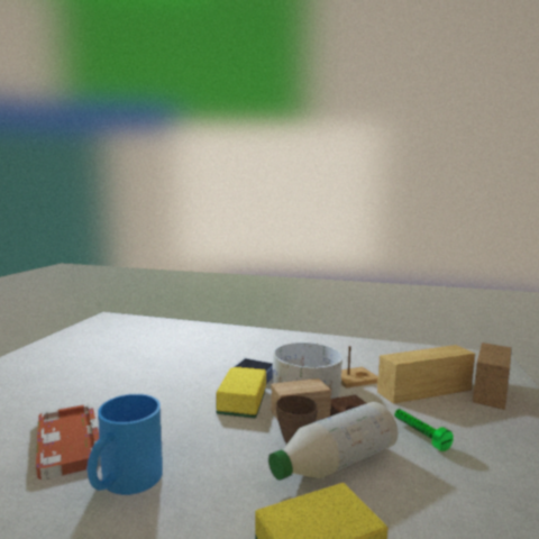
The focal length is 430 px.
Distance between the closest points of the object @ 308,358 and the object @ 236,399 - 1.5 cm
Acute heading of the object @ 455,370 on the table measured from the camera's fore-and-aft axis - 67°
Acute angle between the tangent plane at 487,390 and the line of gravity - 0°
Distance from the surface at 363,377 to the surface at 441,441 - 23.2 cm
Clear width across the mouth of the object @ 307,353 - 11.3 cm
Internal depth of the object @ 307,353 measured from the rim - 5.7 cm
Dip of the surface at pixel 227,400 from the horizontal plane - 89°
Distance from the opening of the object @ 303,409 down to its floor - 4.6 cm
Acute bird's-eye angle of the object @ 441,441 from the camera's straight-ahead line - 31°
